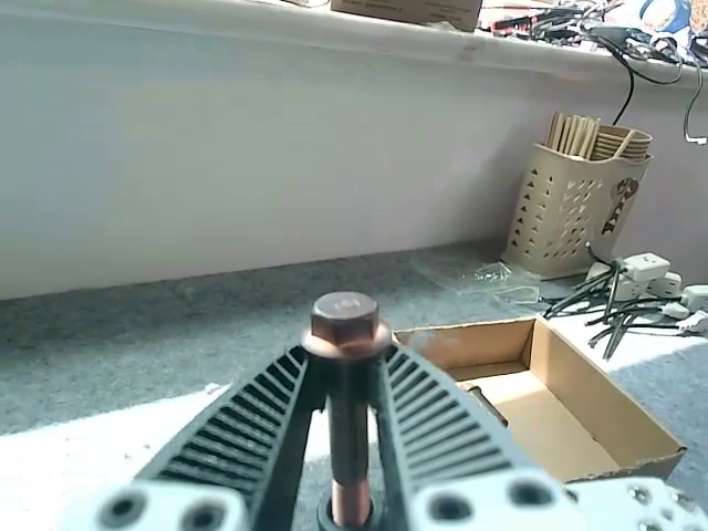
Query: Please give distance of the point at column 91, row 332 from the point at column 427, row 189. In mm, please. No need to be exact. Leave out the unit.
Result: 398
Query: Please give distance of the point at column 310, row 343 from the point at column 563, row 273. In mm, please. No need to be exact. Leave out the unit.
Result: 591
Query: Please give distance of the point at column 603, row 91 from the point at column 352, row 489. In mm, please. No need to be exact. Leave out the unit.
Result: 711
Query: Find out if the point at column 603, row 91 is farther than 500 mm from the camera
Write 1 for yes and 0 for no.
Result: 1
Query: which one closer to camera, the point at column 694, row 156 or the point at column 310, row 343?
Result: point at column 310, row 343
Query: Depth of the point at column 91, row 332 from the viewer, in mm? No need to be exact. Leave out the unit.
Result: 421
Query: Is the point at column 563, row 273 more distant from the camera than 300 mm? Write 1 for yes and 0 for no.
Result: 1
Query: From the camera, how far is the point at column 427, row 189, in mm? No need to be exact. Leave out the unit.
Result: 617
